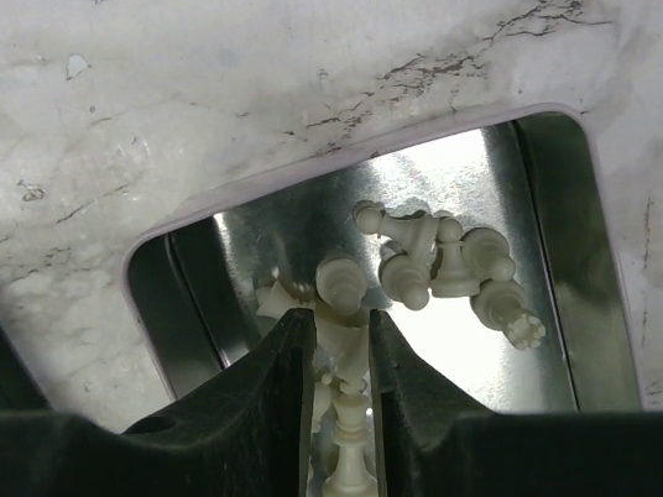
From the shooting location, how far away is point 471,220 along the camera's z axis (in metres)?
0.174

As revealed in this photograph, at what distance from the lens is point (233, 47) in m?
0.160

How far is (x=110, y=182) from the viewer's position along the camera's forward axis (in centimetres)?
16.8

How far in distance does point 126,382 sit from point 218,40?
11.5cm

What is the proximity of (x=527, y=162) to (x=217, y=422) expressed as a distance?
134mm

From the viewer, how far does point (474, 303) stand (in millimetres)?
178

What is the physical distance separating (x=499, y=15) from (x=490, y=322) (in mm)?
96

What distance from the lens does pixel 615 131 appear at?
0.556ft

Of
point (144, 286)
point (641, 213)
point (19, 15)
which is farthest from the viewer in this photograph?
point (641, 213)

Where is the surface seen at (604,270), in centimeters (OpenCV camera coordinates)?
(7.1, 0.6, 13.5)

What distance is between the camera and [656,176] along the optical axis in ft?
0.569

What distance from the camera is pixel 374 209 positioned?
0.558 feet

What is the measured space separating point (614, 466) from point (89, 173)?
168 millimetres

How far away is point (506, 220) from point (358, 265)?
2.02 inches

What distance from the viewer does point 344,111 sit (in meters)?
0.165

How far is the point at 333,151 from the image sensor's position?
0.168m

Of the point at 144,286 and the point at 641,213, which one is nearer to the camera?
the point at 144,286

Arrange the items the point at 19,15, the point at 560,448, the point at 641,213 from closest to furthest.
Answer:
the point at 560,448, the point at 19,15, the point at 641,213

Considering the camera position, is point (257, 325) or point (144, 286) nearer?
point (144, 286)

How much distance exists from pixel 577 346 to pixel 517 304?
33mm

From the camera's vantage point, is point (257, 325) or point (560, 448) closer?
point (560, 448)

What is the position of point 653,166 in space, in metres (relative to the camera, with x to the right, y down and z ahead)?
(0.107, -0.027, 0.173)

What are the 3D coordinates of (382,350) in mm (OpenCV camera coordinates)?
(10, 21, 108)
